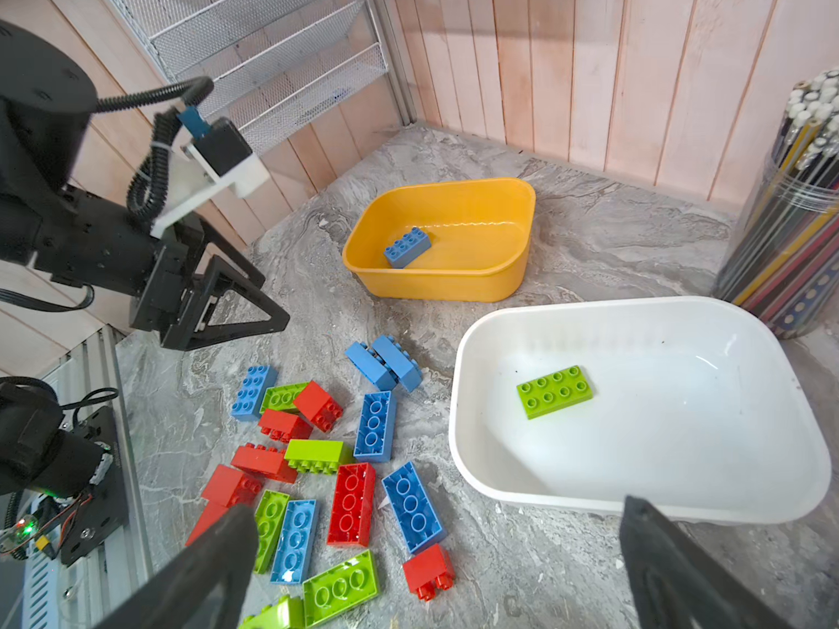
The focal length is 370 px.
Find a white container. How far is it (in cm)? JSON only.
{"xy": [695, 432], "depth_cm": 30.8}
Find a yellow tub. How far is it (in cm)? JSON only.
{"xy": [474, 216], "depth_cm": 53.7}
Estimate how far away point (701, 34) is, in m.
0.39
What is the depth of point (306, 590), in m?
0.31
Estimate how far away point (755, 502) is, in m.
0.27
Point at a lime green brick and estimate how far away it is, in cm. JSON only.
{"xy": [309, 454], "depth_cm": 36.8}
